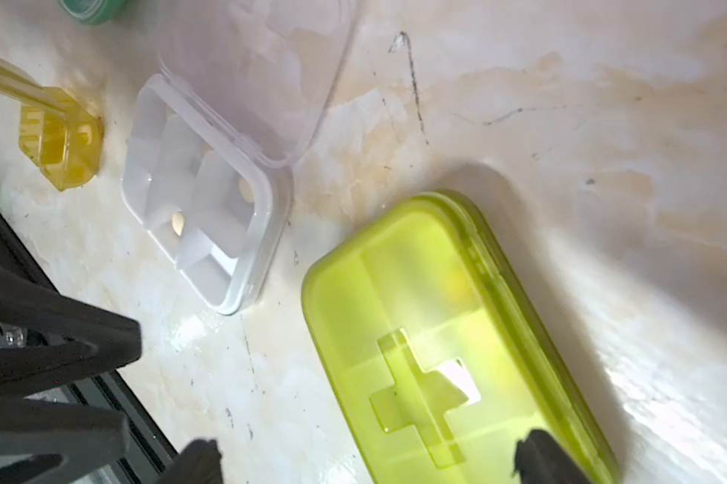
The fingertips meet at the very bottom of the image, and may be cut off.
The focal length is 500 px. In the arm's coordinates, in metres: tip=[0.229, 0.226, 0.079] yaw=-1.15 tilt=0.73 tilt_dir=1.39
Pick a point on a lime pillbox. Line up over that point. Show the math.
Lime pillbox: pixel (445, 370)
Where the gripper would land: (490, 370)
Error right in the picture ≈ -0.014 m
Error up in the picture ≈ -0.004 m
Picture right, in the arm's axes = (cos(yaw), sin(yaw)) = (cos(-1.15), sin(-1.15)) = (0.408, -0.913)
Picture up, in the arm's axes = (-sin(yaw), cos(yaw)) = (0.913, 0.408)
Move = error right * picture right + error up * picture up = -0.014 * (0.408, -0.913) + (-0.004) * (0.913, 0.408) = (-0.009, 0.011) m
Goal = tip + move = (0.229, 0.226) + (-0.009, 0.011) = (0.220, 0.237) m
Distance to move = sqrt((-0.009)^2 + 0.011^2) = 0.014 m
Lined up already (within 0.02 m)? 0.014 < 0.02, so yes
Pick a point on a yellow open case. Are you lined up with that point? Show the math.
Yellow open case: pixel (58, 137)
Where the gripper would land: (490, 370)
Error right in the picture ≈ -0.264 m
Error up in the picture ≈ 0.060 m
Picture right, in the arm's axes = (cos(yaw), sin(yaw)) = (cos(-1.15), sin(-1.15)) = (0.408, -0.913)
Picture up, in the arm's axes = (-sin(yaw), cos(yaw)) = (0.913, 0.408)
Move = error right * picture right + error up * picture up = -0.264 * (0.408, -0.913) + 0.060 * (0.913, 0.408) = (-0.053, 0.266) m
Goal = tip + move = (0.229, 0.226) + (-0.053, 0.266) = (0.176, 0.492) m
Distance to move = sqrt((-0.053)^2 + 0.266^2) = 0.271 m
Lined up (within 0.02 m)? 0.271 >= 0.02, so no
